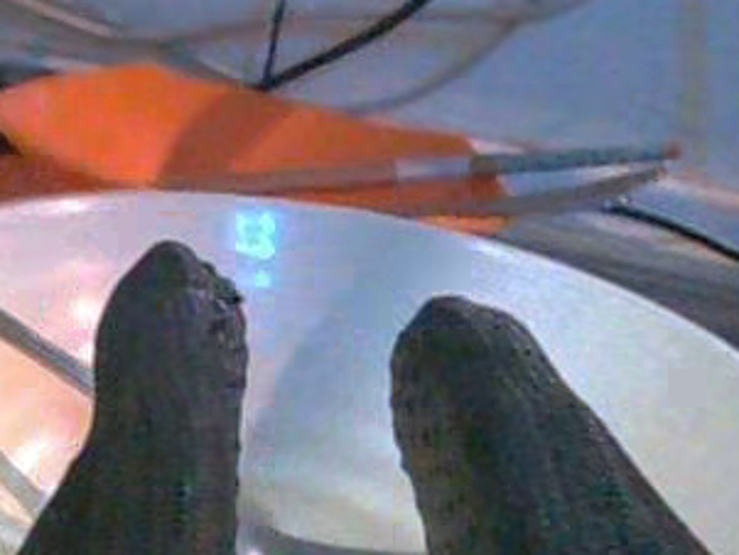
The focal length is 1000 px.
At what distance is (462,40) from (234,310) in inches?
18.23

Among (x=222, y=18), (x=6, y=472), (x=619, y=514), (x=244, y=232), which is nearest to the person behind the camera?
(x=619, y=514)

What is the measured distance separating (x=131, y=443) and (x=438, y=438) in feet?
0.094

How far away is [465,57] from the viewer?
54.3 centimetres

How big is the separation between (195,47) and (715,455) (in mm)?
409

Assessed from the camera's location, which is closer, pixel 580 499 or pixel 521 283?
pixel 580 499

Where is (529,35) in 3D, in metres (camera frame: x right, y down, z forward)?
(0.083, -0.127, 0.541)

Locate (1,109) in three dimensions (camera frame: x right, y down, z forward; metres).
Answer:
(-0.124, -0.056, 0.322)

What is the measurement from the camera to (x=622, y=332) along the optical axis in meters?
0.217

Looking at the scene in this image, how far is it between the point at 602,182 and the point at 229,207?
169 millimetres

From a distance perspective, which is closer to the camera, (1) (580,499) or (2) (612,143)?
(1) (580,499)

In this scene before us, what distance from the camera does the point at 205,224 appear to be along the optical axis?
0.228 metres

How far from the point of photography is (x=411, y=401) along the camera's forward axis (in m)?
0.099

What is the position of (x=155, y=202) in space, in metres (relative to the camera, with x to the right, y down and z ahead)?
(-0.048, -0.016, 0.220)

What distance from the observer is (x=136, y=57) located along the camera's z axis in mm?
529

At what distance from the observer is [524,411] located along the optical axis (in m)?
0.081

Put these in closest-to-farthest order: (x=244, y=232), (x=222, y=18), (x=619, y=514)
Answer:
(x=619, y=514) < (x=244, y=232) < (x=222, y=18)

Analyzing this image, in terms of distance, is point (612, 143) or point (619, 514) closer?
point (619, 514)

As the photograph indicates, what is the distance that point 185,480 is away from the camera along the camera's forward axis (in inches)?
2.79

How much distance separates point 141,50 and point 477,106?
7.31 inches

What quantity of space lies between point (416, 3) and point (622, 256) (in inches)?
6.67

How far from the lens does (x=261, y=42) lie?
52.9cm

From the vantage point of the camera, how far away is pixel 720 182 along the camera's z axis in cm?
57.6
